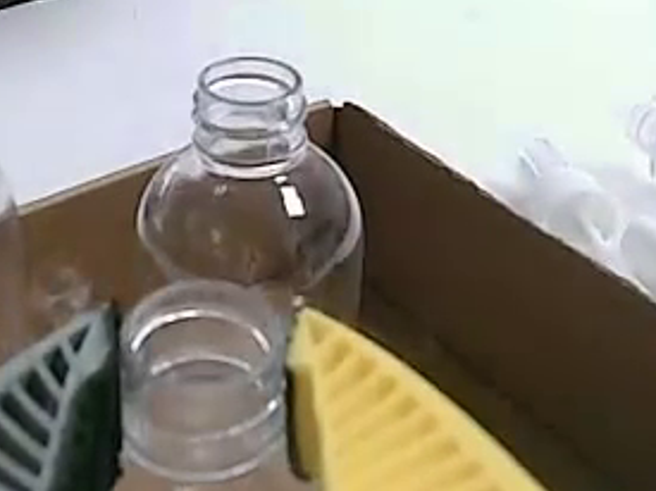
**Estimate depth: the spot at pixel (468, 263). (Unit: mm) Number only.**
278

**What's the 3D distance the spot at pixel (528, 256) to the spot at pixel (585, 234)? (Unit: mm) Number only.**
82

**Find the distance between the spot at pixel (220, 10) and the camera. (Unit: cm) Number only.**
46.3

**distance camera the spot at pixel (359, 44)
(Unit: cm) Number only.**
44.4

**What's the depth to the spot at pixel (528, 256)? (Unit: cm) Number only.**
26.1

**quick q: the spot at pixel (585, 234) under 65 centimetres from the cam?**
yes

